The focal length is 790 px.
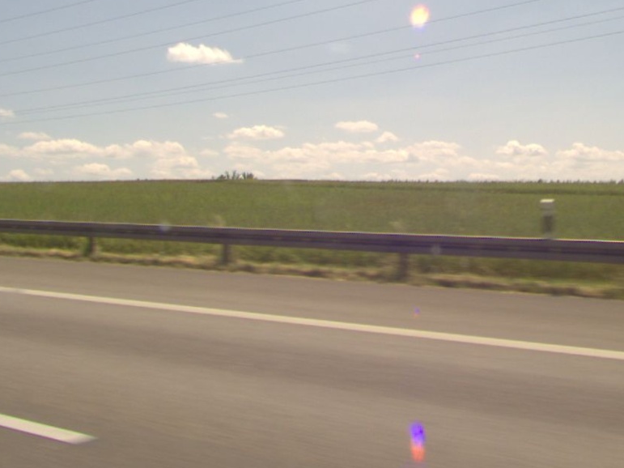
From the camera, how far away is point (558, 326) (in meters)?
8.39

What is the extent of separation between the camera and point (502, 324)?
28.2 ft

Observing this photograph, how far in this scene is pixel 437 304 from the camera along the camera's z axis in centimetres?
1025

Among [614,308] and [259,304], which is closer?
[614,308]

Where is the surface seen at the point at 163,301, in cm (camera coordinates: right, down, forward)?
(-189, 83, 1077)

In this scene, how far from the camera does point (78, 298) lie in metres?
11.3

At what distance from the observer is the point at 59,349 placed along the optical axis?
767 centimetres

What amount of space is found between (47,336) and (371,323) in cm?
332

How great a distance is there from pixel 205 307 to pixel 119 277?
4.04m

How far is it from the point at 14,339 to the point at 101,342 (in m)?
0.97

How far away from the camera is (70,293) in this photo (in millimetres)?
11791

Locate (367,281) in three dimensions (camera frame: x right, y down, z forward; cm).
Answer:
(92, 72, 1280)

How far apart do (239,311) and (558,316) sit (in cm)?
380

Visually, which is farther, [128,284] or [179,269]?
[179,269]

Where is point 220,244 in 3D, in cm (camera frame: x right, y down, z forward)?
(-172, 16, 1576)

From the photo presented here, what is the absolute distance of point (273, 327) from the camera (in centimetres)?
869

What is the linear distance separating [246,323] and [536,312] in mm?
3436

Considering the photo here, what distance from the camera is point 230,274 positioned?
13889mm

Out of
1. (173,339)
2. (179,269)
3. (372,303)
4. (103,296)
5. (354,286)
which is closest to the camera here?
(173,339)

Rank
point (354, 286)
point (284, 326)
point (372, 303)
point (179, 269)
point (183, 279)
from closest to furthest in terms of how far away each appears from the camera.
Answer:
1. point (284, 326)
2. point (372, 303)
3. point (354, 286)
4. point (183, 279)
5. point (179, 269)

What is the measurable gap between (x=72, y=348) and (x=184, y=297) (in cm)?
344

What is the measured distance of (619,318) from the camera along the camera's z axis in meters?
8.85

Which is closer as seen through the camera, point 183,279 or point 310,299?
point 310,299
